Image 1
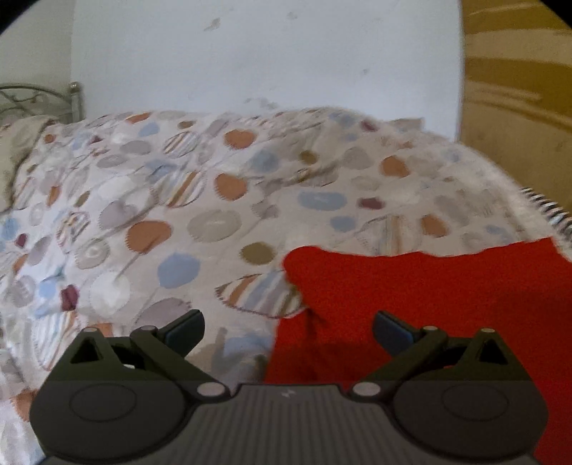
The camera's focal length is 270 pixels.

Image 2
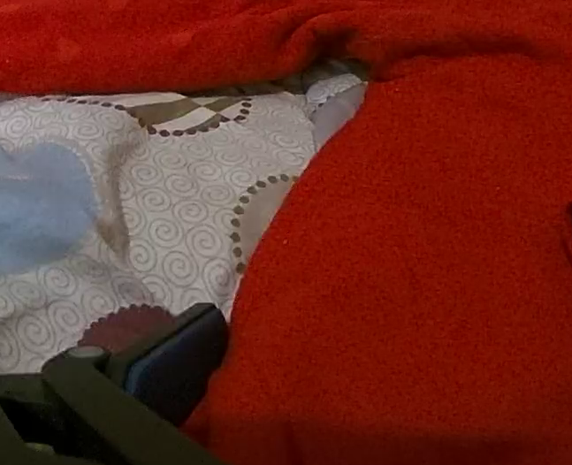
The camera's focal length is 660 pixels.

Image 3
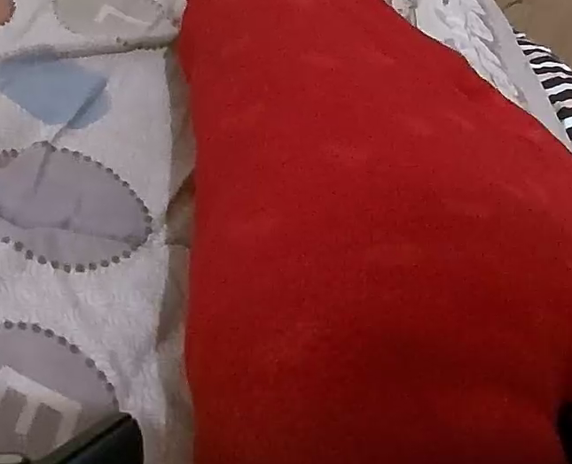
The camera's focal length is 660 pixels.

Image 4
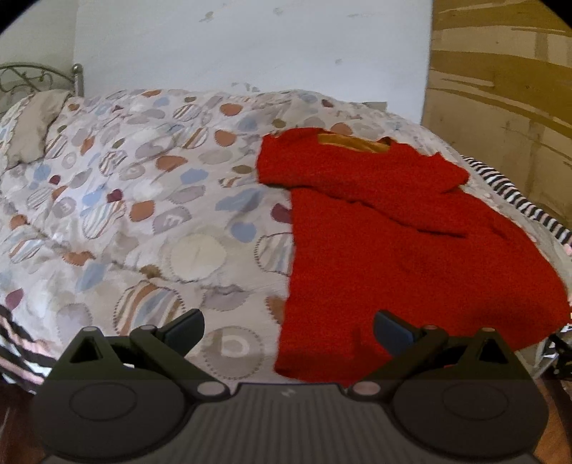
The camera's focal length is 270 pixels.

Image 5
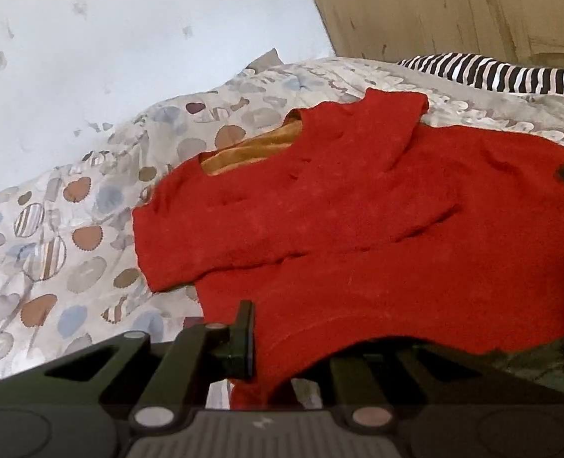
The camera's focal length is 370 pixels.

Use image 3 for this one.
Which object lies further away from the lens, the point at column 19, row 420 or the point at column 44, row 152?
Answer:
the point at column 44, row 152
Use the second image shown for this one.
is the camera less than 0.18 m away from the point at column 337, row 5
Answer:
no
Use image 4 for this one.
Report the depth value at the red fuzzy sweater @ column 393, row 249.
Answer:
about 0.293 m
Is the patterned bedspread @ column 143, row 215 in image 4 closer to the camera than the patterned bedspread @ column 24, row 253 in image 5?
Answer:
yes
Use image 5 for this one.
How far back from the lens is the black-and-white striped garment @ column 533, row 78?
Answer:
about 0.566 m
